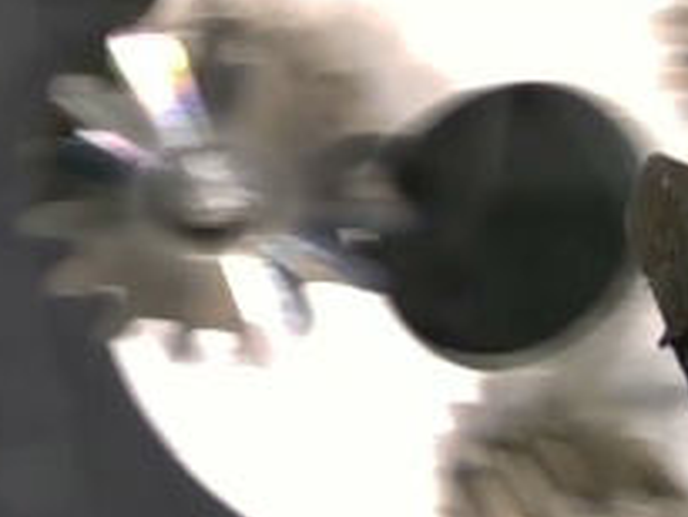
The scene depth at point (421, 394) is 7.9 inches.
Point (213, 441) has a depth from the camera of 7.8 inches.
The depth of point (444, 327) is 7.9 inches.
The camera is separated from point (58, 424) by 7.7 inches.
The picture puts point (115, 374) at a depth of 7.7 inches.
